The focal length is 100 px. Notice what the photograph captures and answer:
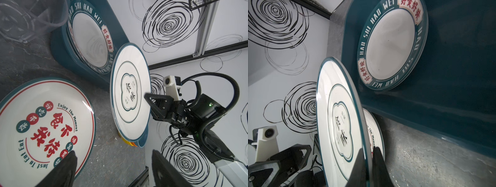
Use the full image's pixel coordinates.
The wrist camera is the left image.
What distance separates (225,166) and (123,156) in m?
0.323

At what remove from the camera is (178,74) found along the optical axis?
85.9 centimetres

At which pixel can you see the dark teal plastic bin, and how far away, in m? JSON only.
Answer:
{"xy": [60, 46], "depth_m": 0.183}

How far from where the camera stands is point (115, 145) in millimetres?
402

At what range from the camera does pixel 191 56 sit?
82.7 cm

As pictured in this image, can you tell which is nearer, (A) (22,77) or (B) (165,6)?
(A) (22,77)

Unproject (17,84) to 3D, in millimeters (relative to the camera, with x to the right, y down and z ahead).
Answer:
(-177, -14, 155)

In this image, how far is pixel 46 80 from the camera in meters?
0.176

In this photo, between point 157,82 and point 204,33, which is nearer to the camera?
point 204,33

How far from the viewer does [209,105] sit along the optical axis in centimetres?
32.2

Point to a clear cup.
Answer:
(19, 21)

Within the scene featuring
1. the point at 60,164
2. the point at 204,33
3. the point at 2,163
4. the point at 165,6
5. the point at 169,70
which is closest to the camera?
the point at 60,164

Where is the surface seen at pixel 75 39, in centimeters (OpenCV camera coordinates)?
(-12.6, -12.9, 26.0)

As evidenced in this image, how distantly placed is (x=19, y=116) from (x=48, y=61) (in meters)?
0.113

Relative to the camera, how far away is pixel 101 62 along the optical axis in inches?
13.35

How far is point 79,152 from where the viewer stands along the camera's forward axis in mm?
232

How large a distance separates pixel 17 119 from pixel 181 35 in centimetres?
82.8

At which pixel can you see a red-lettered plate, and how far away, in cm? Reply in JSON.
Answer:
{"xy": [39, 128], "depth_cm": 16.9}

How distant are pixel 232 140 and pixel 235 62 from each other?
0.464 meters

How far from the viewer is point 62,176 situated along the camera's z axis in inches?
2.55
